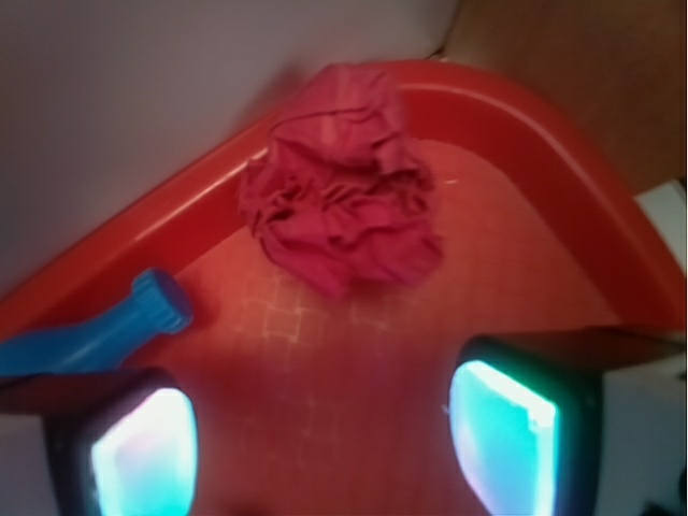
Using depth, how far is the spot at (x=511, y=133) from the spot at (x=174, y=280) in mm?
107 mm
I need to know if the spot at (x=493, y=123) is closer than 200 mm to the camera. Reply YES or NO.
YES
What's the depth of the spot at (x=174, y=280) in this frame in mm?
105 mm
